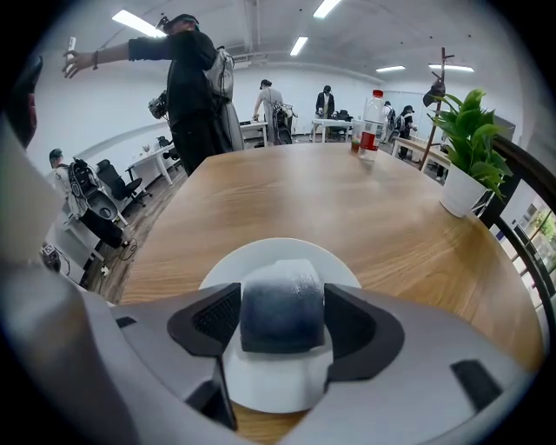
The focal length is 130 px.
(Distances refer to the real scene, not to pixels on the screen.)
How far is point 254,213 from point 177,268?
14.3cm

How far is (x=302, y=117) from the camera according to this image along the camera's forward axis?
4691mm

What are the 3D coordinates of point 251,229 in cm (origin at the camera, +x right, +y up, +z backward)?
(-4.2, -1.3, -19.2)

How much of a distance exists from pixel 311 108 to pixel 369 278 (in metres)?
6.575

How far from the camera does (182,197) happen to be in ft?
0.932

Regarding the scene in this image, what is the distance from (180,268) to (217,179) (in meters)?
0.260

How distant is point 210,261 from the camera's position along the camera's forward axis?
15.7 centimetres

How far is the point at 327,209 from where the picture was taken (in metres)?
0.211

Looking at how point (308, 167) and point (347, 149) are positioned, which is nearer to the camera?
point (308, 167)

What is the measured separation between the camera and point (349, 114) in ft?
14.667

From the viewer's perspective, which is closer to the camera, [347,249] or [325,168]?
[347,249]

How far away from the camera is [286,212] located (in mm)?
215

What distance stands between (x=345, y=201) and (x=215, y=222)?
232mm

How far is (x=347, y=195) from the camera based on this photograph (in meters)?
0.236

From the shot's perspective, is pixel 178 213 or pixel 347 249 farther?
pixel 178 213

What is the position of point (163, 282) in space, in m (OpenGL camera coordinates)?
(-0.157, -0.083, -0.134)

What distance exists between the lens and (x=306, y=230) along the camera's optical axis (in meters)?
0.183
